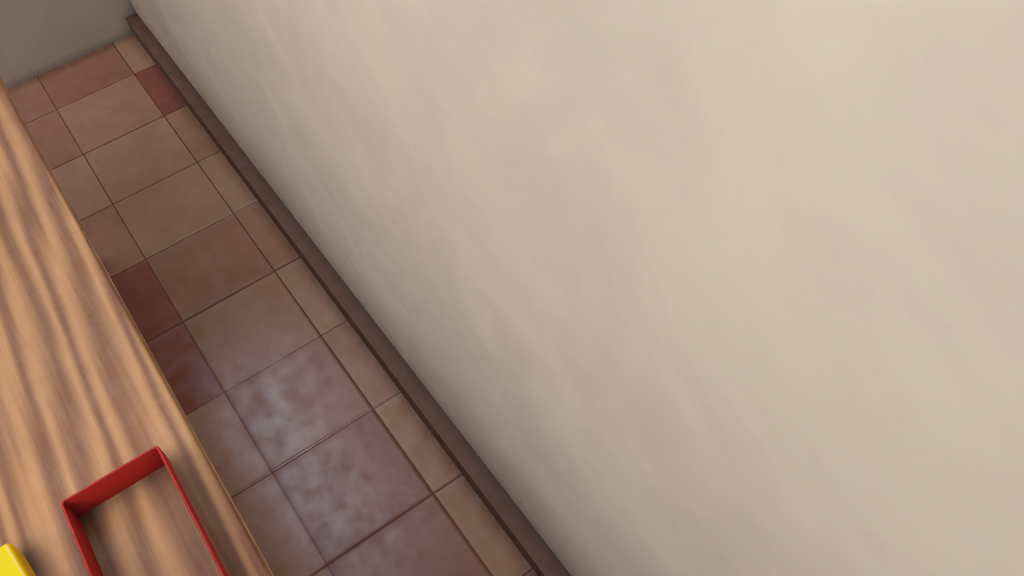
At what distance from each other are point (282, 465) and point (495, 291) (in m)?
1.267

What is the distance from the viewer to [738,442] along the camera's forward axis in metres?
0.982

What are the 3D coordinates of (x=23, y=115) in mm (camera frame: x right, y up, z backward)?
(-1878, 663, -3482)

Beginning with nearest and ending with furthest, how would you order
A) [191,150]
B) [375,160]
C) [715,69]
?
[715,69] < [375,160] < [191,150]

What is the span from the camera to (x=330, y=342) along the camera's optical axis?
8.873 feet

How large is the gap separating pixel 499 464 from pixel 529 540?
204 mm

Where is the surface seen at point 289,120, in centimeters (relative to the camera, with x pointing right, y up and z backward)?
(-53.1, 40.0, -216.2)

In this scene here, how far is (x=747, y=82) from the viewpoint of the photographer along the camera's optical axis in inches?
25.80

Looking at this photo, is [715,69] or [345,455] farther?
[345,455]

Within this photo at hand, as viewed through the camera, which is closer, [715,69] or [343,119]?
[715,69]

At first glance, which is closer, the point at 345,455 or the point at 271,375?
the point at 345,455

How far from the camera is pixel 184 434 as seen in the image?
5.471 feet

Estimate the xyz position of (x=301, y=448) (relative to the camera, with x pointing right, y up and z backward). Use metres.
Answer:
(-0.580, -0.442, -2.494)

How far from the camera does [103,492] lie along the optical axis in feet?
5.186

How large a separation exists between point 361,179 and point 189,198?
4.978ft

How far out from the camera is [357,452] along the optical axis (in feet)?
8.110

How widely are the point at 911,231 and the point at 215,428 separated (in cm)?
229.2

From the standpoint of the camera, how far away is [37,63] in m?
3.595

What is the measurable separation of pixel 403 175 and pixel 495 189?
0.392 m

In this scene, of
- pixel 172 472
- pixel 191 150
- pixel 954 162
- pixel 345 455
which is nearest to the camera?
pixel 954 162

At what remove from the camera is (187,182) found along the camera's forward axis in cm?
317.8

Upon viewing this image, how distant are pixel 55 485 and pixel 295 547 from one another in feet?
2.644

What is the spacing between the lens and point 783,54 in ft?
1.997
